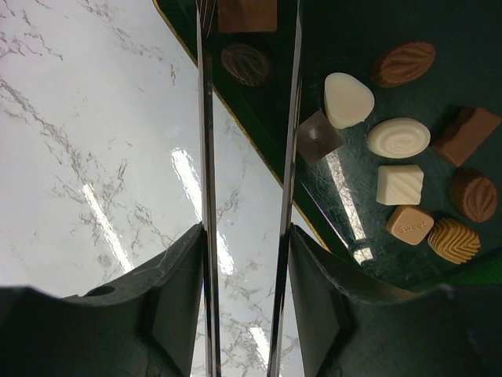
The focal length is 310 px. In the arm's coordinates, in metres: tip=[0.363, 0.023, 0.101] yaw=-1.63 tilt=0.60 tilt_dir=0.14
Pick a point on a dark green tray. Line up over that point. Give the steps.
Dark green tray: pixel (471, 47)
Going straight down, the gripper lands at: (262, 184)
Gap right in the picture ≈ 0.130 m
Gap up in the picture ≈ 0.094 m
Picture right, in the arm's axes = (cos(yaw), sin(yaw)) = (cos(-1.63), sin(-1.63)) = (-0.059, -0.998)
Picture up, in the arm's axes = (-sin(yaw), cos(yaw)) = (0.998, -0.059)
Move = gap right * picture right + gap up * picture up = 0.130 * (-0.059, -0.998) + 0.094 * (0.998, -0.059) = (0.086, -0.135) m
New position = tip + move = (0.363, 0.023) + (0.086, -0.135) = (0.449, -0.112) m
Length of the move = sqrt(0.086^2 + (-0.135)^2) = 0.160 m
Lined up to begin with (within 0.02 m)? 0.160 >= 0.02, so no
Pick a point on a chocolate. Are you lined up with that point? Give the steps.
Chocolate: pixel (400, 137)
Going straight down, the gripper lands at: (262, 184)
Gap right in the picture ≈ 0.091 m
Gap up in the picture ≈ 0.039 m
Picture right, in the arm's axes = (cos(yaw), sin(yaw)) = (cos(-1.63), sin(-1.63)) = (-0.059, -0.998)
Picture up, in the arm's axes = (-sin(yaw), cos(yaw)) = (0.998, -0.059)
Move = gap right * picture right + gap up * picture up = 0.091 * (-0.059, -0.998) + 0.039 * (0.998, -0.059) = (0.034, -0.093) m
New position = tip + move = (0.363, 0.023) + (0.034, -0.093) = (0.397, -0.070) m
Length of the move = sqrt(0.034^2 + (-0.093)^2) = 0.099 m
Lined up (within 0.02 m)? 0.099 >= 0.02, so no
